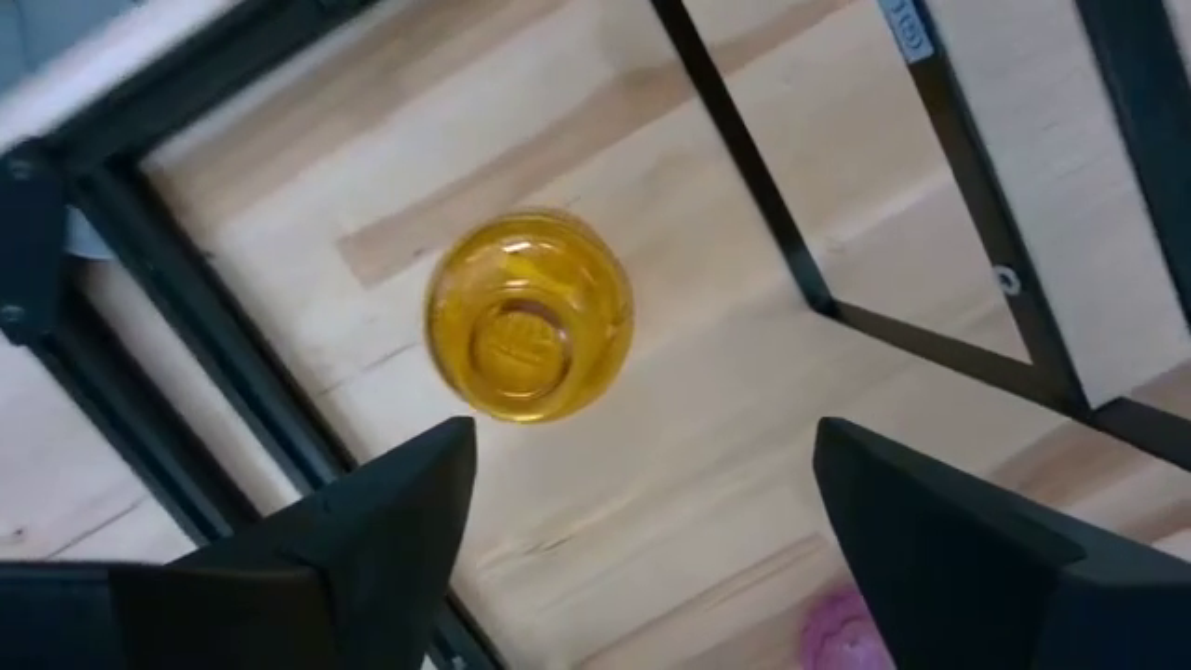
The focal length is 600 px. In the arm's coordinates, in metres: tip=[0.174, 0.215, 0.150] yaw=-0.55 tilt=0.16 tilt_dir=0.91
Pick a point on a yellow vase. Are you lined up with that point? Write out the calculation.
Yellow vase: pixel (527, 296)
Going straight down, the gripper lands at: (617, 312)
Gap right in the image ≈ -0.029 m
Gap up in the image ≈ 0.020 m
Image right, in the arm's axes = (cos(yaw), sin(yaw)) = (cos(-0.55), sin(-0.55)) = (0.853, -0.523)
Image up, in the arm's axes = (-sin(yaw), cos(yaw)) = (0.523, 0.853)
Move = gap right * image right + gap up * image up = -0.029 * (0.853, -0.523) + 0.020 * (0.523, 0.853) = (-0.014, 0.032) m
Goal = tip + move = (0.174, 0.215) + (-0.014, 0.032) = (0.160, 0.247) m
Length of the move = sqrt((-0.014)^2 + 0.032^2) = 0.035 m
Lined up (within 0.02 m)? 0.035 >= 0.02, so no
